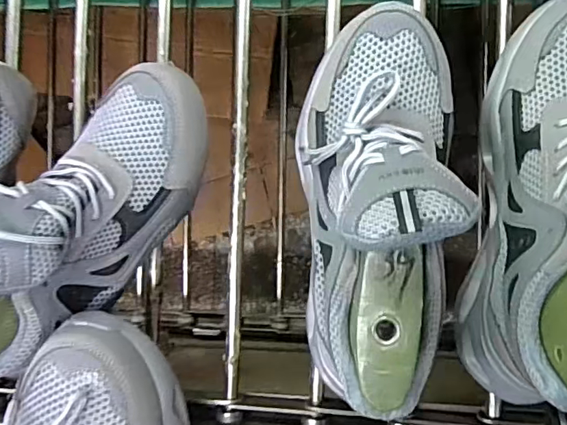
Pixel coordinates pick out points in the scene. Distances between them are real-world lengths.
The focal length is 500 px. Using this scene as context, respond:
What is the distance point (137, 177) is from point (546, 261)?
27.6 cm

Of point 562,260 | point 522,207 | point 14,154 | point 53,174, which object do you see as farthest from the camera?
point 14,154

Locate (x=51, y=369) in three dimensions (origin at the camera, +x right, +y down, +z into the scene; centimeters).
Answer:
(-14.7, 10.0, 32.7)

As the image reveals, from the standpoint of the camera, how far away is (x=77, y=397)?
0.322 metres

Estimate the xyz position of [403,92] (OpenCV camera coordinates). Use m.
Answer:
(0.079, -0.079, 0.330)

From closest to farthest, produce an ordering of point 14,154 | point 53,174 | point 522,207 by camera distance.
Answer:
point 522,207, point 53,174, point 14,154

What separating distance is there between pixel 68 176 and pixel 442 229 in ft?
0.841

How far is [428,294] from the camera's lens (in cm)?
29.0

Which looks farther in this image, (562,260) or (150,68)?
(150,68)

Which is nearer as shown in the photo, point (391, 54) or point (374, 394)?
point (374, 394)

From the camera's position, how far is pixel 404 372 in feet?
0.900

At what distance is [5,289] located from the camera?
31.5 cm

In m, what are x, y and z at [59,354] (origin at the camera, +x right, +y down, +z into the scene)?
(-0.142, 0.090, 0.327)

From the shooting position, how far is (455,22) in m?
0.710

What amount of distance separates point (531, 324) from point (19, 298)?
324 mm

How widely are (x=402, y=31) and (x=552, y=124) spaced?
114mm

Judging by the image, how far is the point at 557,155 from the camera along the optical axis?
0.975 feet

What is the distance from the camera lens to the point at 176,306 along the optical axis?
2.474 ft

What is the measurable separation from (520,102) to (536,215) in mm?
84

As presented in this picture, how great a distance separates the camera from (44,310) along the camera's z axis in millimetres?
357

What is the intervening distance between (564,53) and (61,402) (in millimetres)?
394

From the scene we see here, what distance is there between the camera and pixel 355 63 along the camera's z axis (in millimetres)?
342

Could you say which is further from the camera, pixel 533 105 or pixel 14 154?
pixel 14 154
